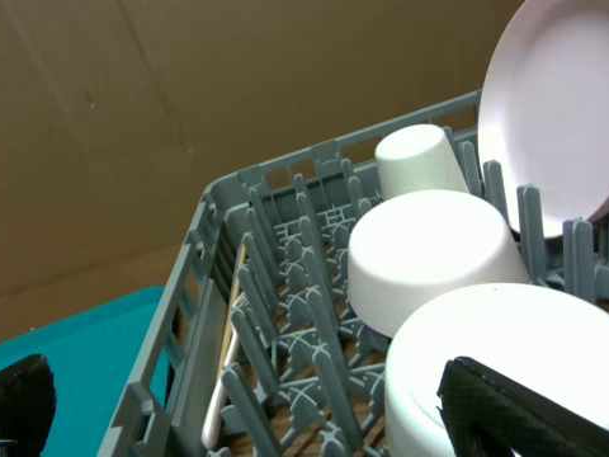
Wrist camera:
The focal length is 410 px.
What distance along the pointing axis separates the jaws from the white plate located at column 569, row 108?
~25.5 cm
Must the end effector translate rightward to align with the white cup located at column 433, row 245? Answer yes or no.
Yes
Test item: indicate whether the white plate located at column 569, row 108 is located left or right of the gripper.
Right
how far is the white cup located at column 433, row 245 in front of gripper along the direction its pointing
~15.6 cm
